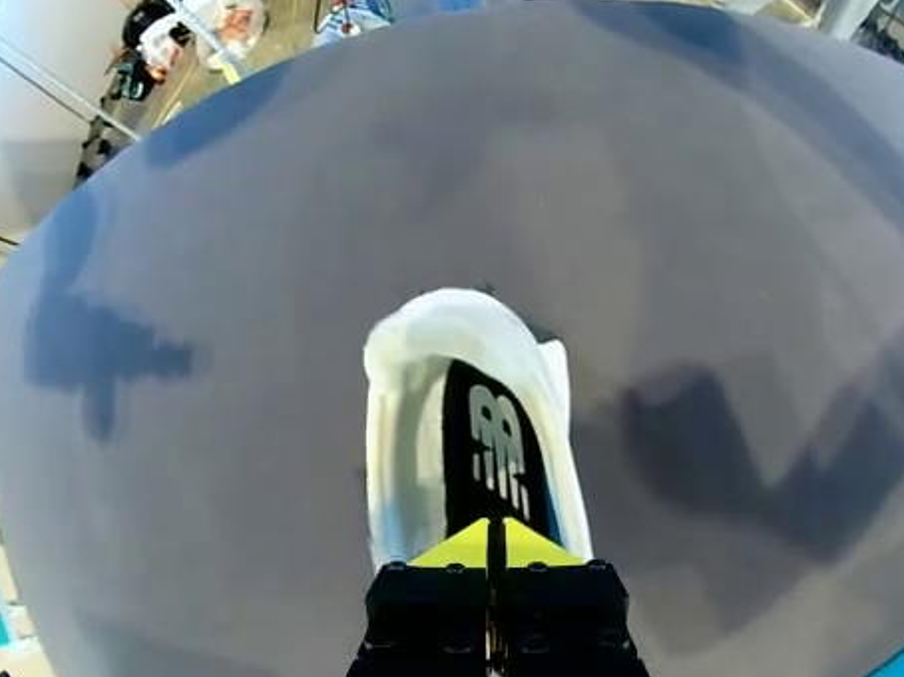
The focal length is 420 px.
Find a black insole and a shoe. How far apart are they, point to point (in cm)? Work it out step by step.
Black insole: pixel (494, 474), depth ≈ 13.0 cm
Shoe: pixel (468, 415), depth ≈ 13.3 cm
Offset across the image ≈ 2.0 cm
Depth offset = 13.3 - 13.0 = 0.3 cm
Straight-line distance = √(offset across the image² + depth offset²) = √(2.0² + 0.3²) = 2.0 cm
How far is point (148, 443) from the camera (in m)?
0.241
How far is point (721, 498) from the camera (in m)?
0.215
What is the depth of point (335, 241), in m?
0.244
